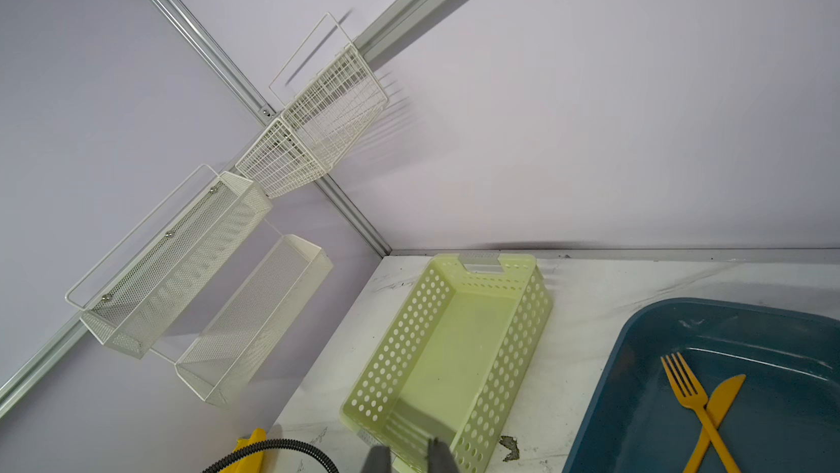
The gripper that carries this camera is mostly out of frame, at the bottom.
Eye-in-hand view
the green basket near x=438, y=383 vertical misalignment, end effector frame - down 30.0 centimetres
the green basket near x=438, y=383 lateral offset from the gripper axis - right 5.8 centimetres
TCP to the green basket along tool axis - 32.9 centimetres
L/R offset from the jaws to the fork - right 27.2 centimetres
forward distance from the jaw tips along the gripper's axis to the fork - 16.8 centimetres
